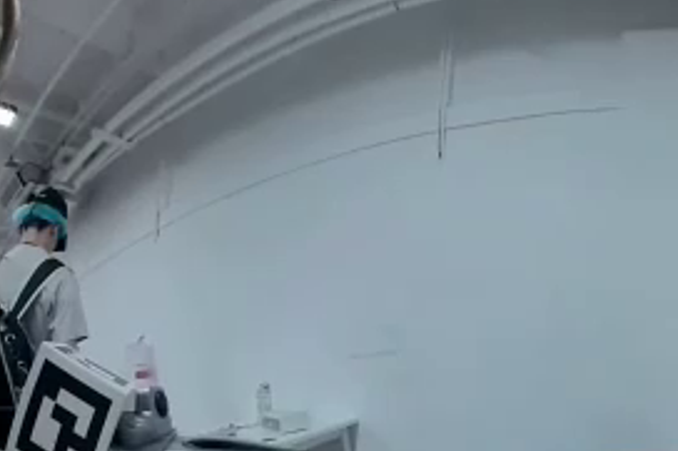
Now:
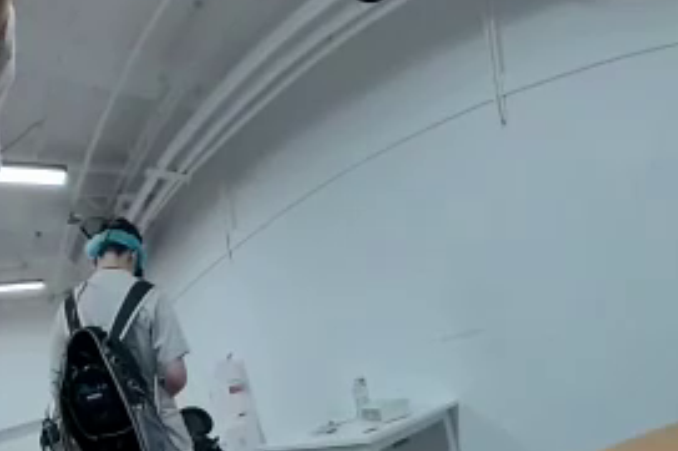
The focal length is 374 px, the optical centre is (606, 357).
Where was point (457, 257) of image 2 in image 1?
[376, 279]
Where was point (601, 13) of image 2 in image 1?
[552, 67]
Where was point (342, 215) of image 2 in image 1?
[273, 216]
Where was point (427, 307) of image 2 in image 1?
[340, 323]
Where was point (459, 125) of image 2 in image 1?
[400, 150]
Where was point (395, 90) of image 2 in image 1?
[346, 102]
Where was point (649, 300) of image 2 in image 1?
[551, 345]
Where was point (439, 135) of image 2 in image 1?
[379, 156]
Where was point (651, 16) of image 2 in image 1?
[597, 78]
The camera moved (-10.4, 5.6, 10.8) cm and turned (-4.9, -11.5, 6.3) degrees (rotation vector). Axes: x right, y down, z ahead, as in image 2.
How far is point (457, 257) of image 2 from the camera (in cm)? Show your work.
Match in image 1: (376, 279)
Lens distortion: too large to triangulate
Depth by eye ≈ 172.6 cm
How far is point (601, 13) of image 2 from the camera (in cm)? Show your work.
Match in image 1: (552, 67)
Lens distortion: too large to triangulate
Depth by eye ≈ 142.8 cm
